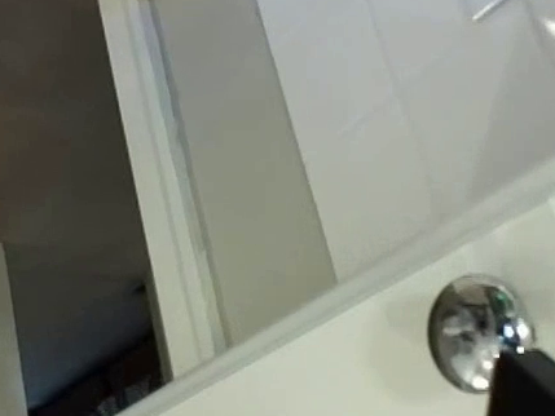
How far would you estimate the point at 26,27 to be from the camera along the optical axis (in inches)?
97.57

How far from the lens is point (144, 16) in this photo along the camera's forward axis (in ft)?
3.496

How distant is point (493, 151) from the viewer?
2.314 ft

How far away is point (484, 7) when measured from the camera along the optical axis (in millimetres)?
725

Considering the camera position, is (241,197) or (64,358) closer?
(241,197)

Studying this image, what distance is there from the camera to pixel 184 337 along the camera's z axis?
0.943m

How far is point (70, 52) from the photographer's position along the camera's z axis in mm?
2630

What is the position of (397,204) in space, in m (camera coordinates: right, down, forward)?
(0.088, -0.001, 0.767)

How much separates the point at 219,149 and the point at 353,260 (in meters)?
0.219

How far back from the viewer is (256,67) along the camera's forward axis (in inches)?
35.99

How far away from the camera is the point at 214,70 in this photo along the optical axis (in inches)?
38.16

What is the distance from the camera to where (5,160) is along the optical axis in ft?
9.960

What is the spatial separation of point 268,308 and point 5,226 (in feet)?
9.075

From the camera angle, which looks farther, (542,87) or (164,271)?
(164,271)

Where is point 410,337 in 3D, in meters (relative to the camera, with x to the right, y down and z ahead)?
(0.040, 0.040, 0.307)

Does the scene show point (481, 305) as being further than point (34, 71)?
No

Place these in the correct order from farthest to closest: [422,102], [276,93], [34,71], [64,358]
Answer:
[64,358], [34,71], [276,93], [422,102]

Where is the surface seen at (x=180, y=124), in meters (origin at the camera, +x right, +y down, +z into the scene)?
(-0.102, -0.088, 1.005)

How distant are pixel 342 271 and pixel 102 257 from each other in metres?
3.304

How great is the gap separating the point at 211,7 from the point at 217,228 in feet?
0.738

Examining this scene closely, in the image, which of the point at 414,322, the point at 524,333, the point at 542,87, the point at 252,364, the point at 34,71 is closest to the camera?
the point at 524,333

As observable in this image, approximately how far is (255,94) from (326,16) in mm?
105

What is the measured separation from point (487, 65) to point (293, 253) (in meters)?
0.231
